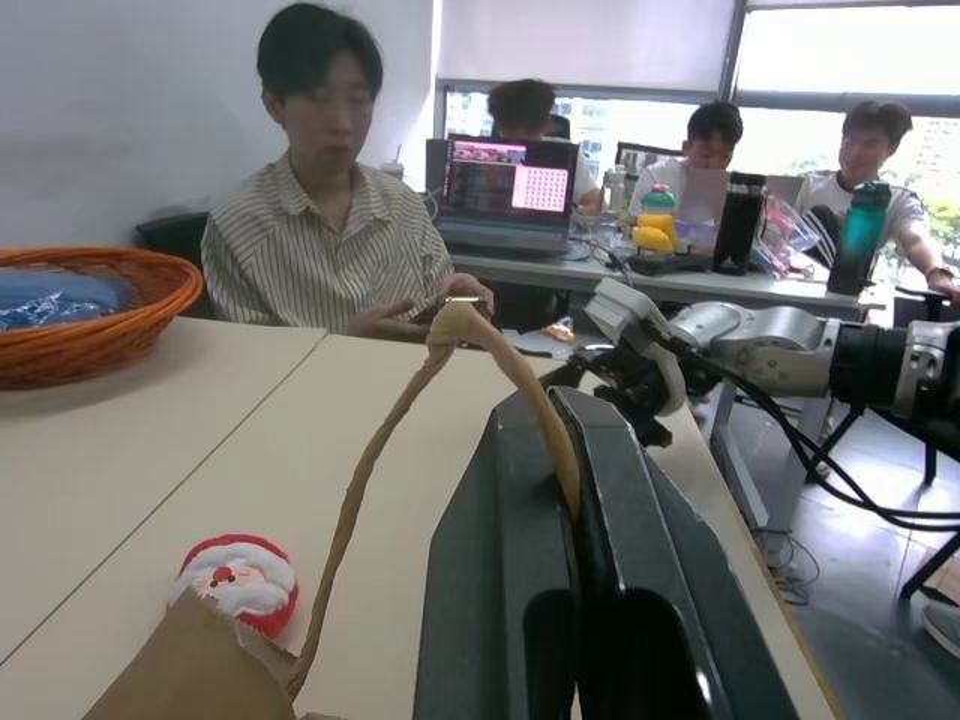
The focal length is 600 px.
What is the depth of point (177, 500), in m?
0.43
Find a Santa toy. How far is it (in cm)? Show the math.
Pixel: (242, 570)
Endpoints: (185, 560), (296, 597)
Span in pixels = √((296 - 185)² + (597 - 560)²) = 117 px
Physical span ≈ 7.0 cm
Depth = focal length × physical span / span in pixels = 600 × 7.0 / 117 = 35.9 cm
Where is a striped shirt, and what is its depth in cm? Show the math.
Pixel: (278, 269)
Endpoints: (205, 233), (447, 255)
Span in pixels = √((447 - 205)² + (255 - 233)²) = 243 px
Physical span ≈ 39.2 cm
Depth = focal length × physical span / span in pixels = 600 × 39.2 / 243 = 96.8 cm
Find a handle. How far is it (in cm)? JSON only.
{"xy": [441, 341], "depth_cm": 9.6}
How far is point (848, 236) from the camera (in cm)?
109.8
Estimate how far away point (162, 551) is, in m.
0.38
